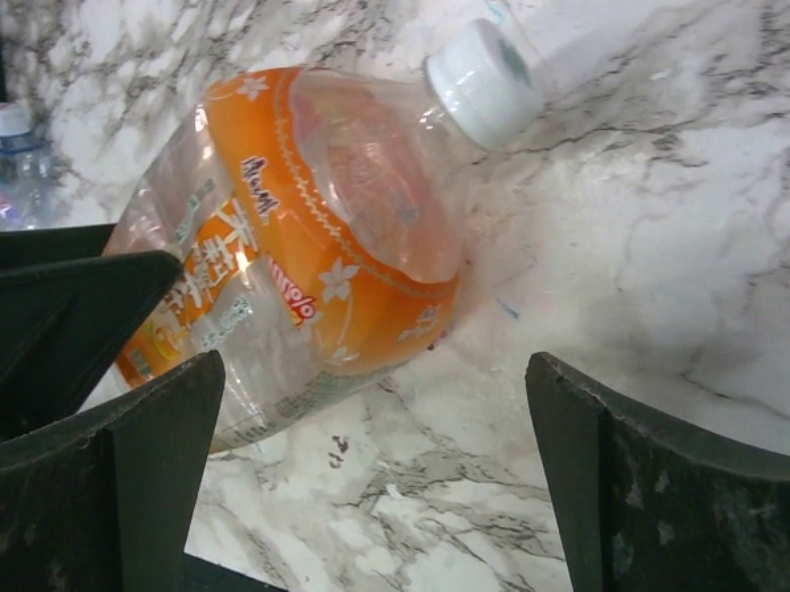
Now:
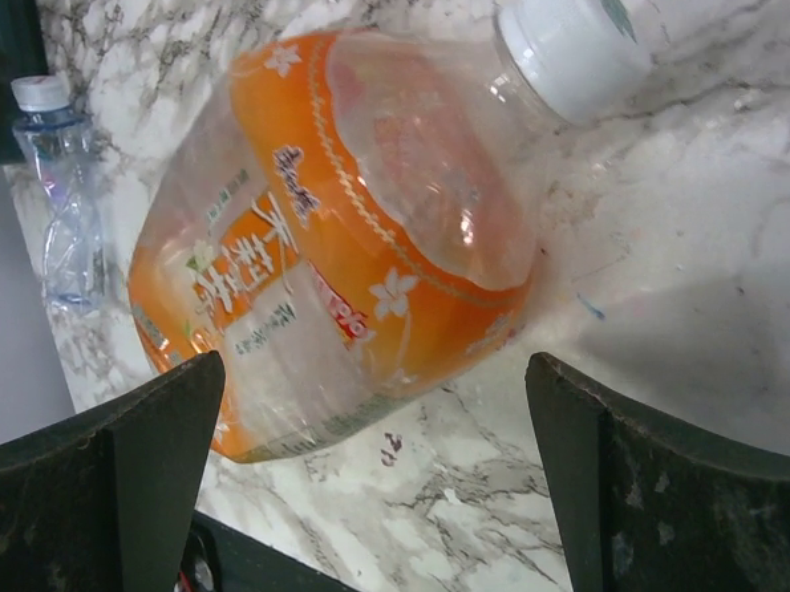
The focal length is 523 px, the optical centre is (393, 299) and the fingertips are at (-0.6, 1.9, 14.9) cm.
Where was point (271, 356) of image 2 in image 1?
[230, 345]
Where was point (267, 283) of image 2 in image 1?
[228, 279]
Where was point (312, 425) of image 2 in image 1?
[264, 409]
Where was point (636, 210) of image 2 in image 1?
[540, 226]
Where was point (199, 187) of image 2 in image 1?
[171, 195]
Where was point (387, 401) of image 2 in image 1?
[332, 379]
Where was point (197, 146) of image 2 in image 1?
[171, 158]
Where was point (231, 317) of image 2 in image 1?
[199, 312]
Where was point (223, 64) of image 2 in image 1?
[189, 99]
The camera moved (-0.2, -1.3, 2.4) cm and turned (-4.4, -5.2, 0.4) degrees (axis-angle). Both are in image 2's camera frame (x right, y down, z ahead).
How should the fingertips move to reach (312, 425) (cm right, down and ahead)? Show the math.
Match in image 1: (264, 409)
Lens distortion: small
With the camera's turn undone = (264, 409) rotated by (4.4, 5.2, -0.4) degrees = (315, 367)
Disparity in y = 367 − 425 = -58 px
Pixels from centre = 367 − 299 = 68 px
Depth = (focal length × move down − pixels from centre × move ahead) ÷ disparity = (523 × (-1.3) − 68 × 2.4) ÷ (-58) = (-679.9 − 163.2) ÷ (-58) = -843.1 ÷ (-58) = 14.5 cm
Right of the camera = (x − centre x) × depth ÷ focal length = (312 − 393) × 14.5 ÷ 523 = -2.2 cm
Down from the camera = (y − centre y) × depth ÷ focal length = (425 − 299) × 14.5 ÷ 523 = 3.5 cm
From the fingertips = (right, down, depth) − fingertips = (-2.2, 3.5, 14.5) − (-0.6, 1.9, 14.9) = (-1.6, 1.6, -0.4) cm
Between the fingers? yes
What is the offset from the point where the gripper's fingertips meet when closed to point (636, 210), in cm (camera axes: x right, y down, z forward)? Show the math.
Match in image 1: (540, 226)
Lens distortion: small
With the camera's turn undone = (540, 226) rotated by (4.4, 5.2, -0.4) degrees = (595, 180)
Disparity in x = 595 − 636 = -41 px
Pixels from centre = 595 − 393 = 202 px
Depth = (focal length × move right − pixels from centre × move ahead) ÷ disparity = (523 × (-0.2) − 202 × 2.4) ÷ (-41) = (-104.6 − 484.8) ÷ (-41) = -589.4 ÷ (-41) = 14.4 cm
Right of the camera = (x − centre x) × depth ÷ focal length = (636 − 393) × 14.4 ÷ 523 = 6.7 cm
Down from the camera = (y − centre y) × depth ÷ focal length = (210 − 299) × 14.4 ÷ 523 = -2.5 cm
From the fingertips = (right, down, depth) − fingertips = (6.7, -2.5, 14.4) − (-0.6, 1.9, 14.9) = (7.3, -4.4, -0.5) cm
Between the fingers? no
